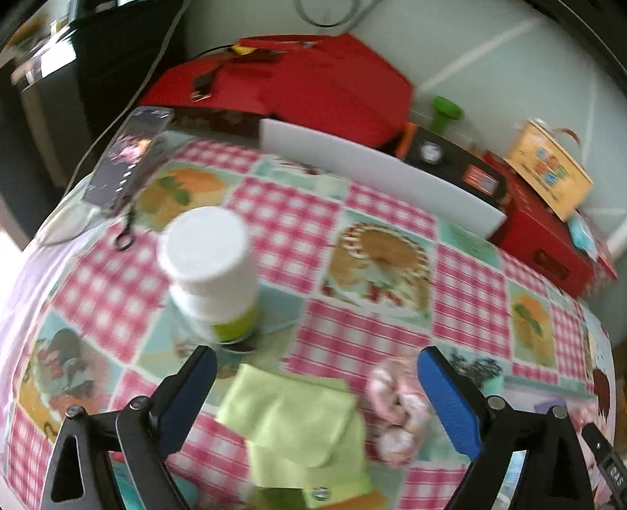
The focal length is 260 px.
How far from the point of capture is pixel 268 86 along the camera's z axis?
0.333 meters

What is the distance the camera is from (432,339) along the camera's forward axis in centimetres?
22.4

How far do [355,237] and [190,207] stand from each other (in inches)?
7.43

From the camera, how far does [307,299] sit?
9.11 inches

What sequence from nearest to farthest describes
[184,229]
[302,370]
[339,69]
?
1. [184,229]
2. [302,370]
3. [339,69]

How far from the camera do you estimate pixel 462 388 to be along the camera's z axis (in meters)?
0.071

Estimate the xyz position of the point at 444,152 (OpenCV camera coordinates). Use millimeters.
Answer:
(185, -151, 319)

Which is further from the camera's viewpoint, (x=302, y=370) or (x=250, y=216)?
(x=250, y=216)

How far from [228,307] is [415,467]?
198 millimetres

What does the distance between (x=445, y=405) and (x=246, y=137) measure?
57.7 centimetres

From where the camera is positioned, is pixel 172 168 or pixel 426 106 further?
pixel 426 106

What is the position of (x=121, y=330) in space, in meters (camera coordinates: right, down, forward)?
(-0.171, 0.062, 0.177)

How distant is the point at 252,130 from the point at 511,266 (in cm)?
54.7

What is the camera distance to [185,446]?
137 millimetres

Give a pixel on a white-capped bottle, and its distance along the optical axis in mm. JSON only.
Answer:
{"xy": [211, 270], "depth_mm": 119}

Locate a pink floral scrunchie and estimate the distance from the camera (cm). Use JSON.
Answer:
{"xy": [395, 409], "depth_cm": 16.1}

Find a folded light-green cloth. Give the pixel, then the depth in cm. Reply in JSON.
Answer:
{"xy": [300, 426], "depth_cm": 14.6}

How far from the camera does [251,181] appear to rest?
0.306 metres

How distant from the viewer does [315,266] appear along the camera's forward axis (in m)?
0.253

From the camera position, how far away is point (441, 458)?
154mm
